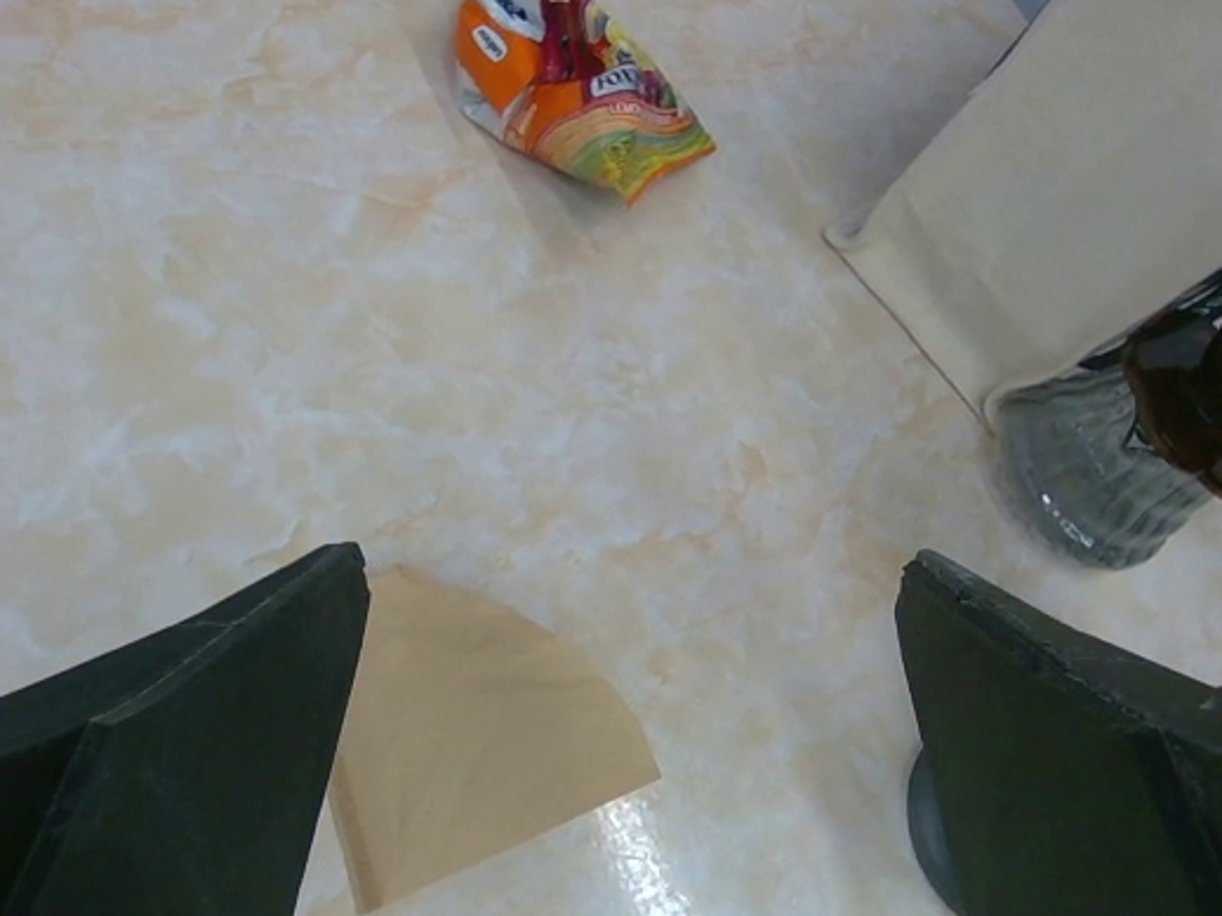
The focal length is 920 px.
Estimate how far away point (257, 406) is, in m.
0.37
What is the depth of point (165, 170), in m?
0.40
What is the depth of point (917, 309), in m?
0.51
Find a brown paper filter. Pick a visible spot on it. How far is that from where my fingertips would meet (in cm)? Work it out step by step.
Where the fingertips would meet: at (625, 574), depth ≈ 14.9 cm
Brown paper filter: at (483, 735), depth ≈ 33.3 cm
Forward = object depth − fingertip depth = 33.3 − 14.9 = 18.4 cm
Right of the fingertips ≈ -5.0 cm
Down from the fingertips ≈ 8.2 cm
Total distance = √(forward² + right² + down²) = √(18.4² + (-5.0)² + 8.2²) = 20.8 cm
